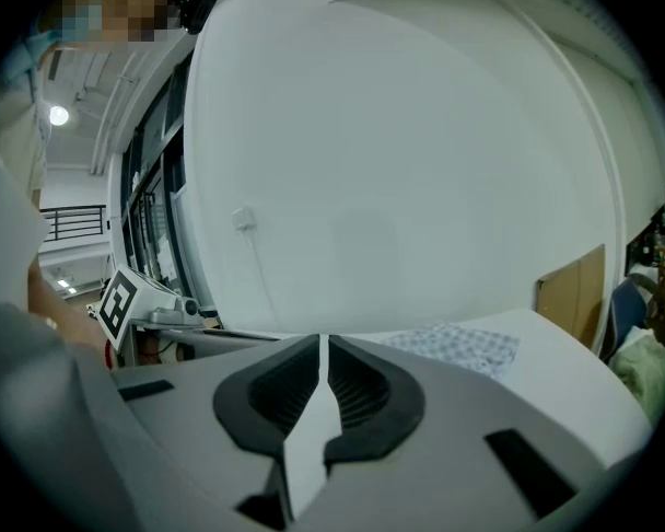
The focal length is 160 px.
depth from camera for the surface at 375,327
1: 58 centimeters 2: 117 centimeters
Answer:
1
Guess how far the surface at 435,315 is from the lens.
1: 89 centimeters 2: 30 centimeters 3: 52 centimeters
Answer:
3
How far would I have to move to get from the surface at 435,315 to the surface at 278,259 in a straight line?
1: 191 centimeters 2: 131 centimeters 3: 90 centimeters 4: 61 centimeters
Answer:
4
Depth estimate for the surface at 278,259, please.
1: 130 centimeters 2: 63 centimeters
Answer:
2
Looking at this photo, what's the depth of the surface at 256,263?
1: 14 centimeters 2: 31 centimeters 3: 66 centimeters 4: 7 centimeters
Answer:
3
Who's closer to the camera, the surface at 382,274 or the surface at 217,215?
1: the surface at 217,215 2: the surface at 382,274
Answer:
2
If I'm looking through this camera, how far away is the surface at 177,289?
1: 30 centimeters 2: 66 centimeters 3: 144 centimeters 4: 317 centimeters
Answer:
3
